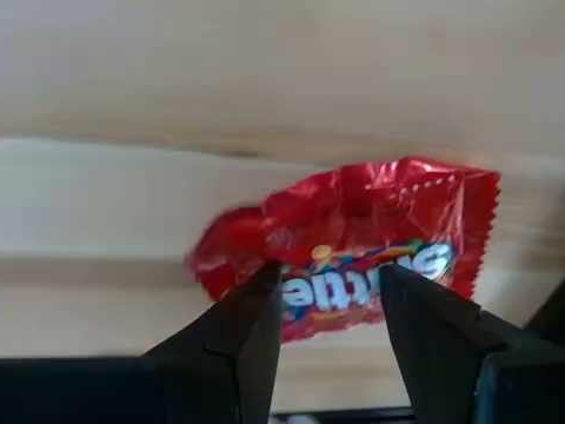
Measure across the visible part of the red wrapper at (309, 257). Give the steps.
Physical size ≈ 8.8 cm
Opposite edges: (203, 286), (493, 208)
Size in the image = √((493 - 203)² + (286 - 208)²) = 300 px
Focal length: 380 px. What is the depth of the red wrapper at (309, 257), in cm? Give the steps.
Distance from the camera = focal length · physical size / size in the image = 380 · 8.8 / 300 = 11.1 cm
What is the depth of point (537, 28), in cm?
8.2
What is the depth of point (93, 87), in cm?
7.8
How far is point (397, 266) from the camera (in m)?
0.102
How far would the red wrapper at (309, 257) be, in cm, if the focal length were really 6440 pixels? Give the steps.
Distance from the camera = focal length · physical size / size in the image = 6440 · 8.8 / 300 = 188.9 cm
